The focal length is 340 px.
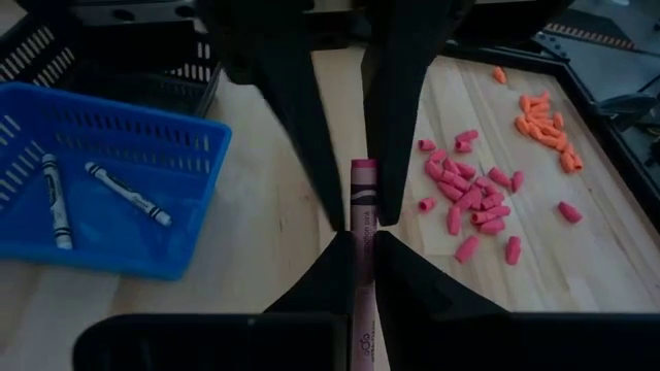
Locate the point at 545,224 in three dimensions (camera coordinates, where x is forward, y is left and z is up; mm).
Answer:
(339, -215, -38)

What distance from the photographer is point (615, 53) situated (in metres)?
2.760

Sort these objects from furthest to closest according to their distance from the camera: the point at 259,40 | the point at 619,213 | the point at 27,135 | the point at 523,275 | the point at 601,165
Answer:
the point at 601,165 → the point at 619,213 → the point at 523,275 → the point at 27,135 → the point at 259,40

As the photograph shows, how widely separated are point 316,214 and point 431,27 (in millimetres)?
203

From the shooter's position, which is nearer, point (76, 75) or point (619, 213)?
point (76, 75)

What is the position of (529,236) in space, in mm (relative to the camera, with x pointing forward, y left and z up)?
(325, -191, -48)

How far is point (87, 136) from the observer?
0.826 feet

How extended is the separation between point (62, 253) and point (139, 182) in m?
0.098

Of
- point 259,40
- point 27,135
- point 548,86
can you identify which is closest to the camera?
point 259,40

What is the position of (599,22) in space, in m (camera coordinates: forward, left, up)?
(3.015, -2.416, 1.501)

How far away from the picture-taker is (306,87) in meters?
0.099

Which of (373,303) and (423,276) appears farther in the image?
(373,303)

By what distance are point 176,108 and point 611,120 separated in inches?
21.20

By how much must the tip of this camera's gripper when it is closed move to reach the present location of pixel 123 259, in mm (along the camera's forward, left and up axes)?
(68, 123, -20)

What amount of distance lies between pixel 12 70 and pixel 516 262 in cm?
44.1

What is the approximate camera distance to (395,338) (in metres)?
0.080

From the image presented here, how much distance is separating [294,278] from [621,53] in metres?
3.721

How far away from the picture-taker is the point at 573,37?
274.2 centimetres

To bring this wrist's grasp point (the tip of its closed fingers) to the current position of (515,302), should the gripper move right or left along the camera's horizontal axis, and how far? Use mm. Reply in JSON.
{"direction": "right", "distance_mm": 142}

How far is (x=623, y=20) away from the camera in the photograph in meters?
3.175

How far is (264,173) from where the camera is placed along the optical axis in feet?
0.977

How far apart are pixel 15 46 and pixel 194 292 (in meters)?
0.235

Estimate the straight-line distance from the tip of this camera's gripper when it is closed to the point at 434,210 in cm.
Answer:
22.4

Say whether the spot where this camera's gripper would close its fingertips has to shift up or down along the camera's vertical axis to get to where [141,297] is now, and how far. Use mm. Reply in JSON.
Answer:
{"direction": "down", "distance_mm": 54}

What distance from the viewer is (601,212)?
369 millimetres

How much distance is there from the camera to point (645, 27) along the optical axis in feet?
10.476

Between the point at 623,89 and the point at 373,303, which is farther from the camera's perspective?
the point at 623,89
